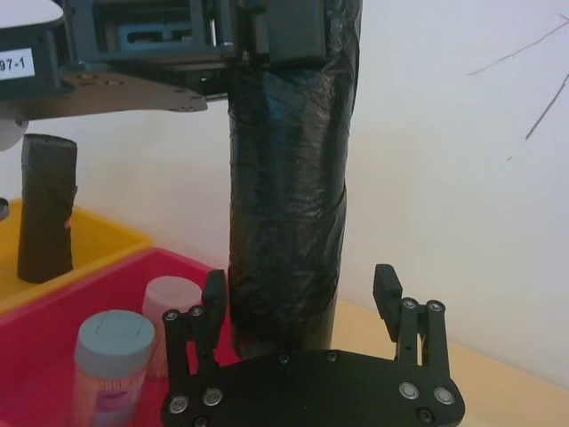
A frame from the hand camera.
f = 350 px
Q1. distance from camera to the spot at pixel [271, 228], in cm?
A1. 13.0 cm or so.

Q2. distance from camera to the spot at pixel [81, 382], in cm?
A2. 23.5 cm or so.

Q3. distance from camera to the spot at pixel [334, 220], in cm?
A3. 12.7 cm or so.

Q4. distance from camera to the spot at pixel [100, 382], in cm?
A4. 23.1 cm or so.

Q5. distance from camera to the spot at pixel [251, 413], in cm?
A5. 9.7 cm or so.

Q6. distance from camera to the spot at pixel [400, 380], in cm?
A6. 10.6 cm or so.

